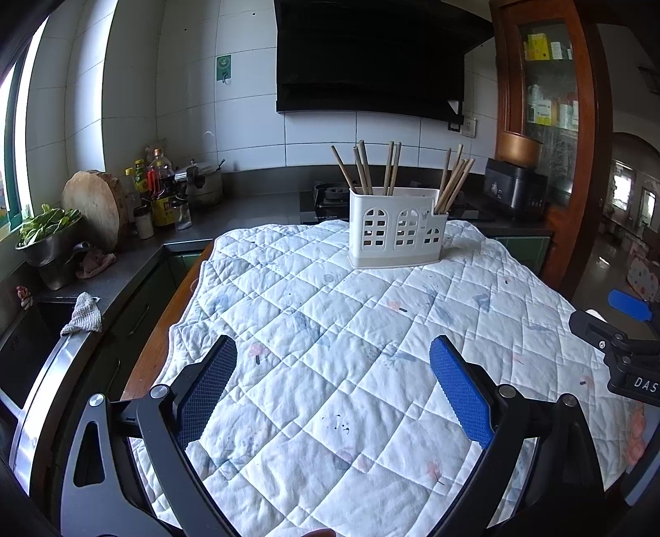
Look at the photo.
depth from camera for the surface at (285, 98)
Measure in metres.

Estimated at 0.899 m.

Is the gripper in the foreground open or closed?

It is open.

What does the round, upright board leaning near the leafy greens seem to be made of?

It seems to be made of wood.

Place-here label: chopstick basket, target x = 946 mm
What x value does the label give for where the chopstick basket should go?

946 mm

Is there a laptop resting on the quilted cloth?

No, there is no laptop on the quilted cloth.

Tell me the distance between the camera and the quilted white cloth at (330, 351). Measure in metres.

About 0.304 m.

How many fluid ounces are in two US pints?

There are 32 US fluid ounces in two US pints.

